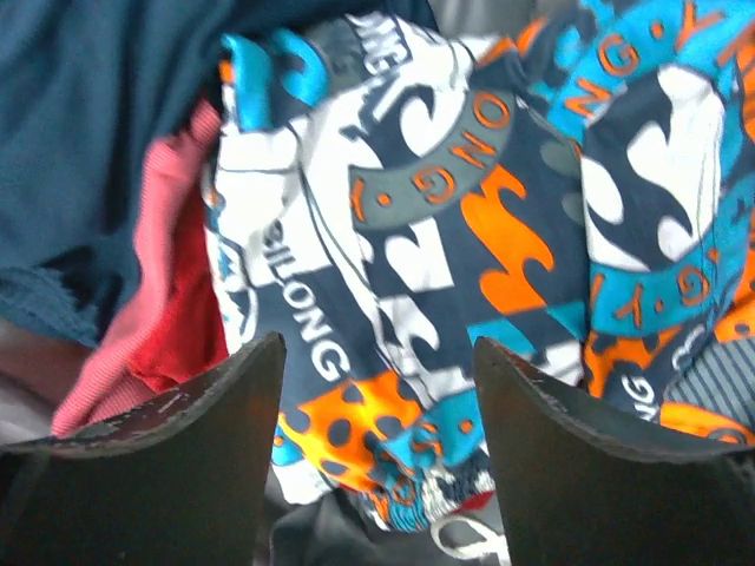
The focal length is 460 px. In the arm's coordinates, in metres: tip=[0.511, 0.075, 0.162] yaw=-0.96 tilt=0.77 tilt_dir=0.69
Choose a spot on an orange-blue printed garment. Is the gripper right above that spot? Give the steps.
Orange-blue printed garment: pixel (473, 237)
Where the gripper would land: (387, 320)
Gap right in the picture ≈ 0.040 m
Gap up in the picture ≈ 0.036 m
Picture right, in the arm's axes = (cos(yaw), sin(yaw)) = (cos(-0.96), sin(-0.96)) = (0.574, -0.819)
Picture up, in the arm's axes = (-sin(yaw), cos(yaw)) = (0.819, 0.574)
Move = gap right × picture right + gap up × picture up = 0.040 × (0.574, -0.819) + 0.036 × (0.819, 0.574) = (0.052, -0.012) m
Target = tip + move = (0.511, 0.075) + (0.052, -0.012) = (0.563, 0.063) m
Distance to move = √(0.052² + (-0.012)²) = 0.053 m
Lined up (within 0.02 m)? 0.053 ≥ 0.02, so no
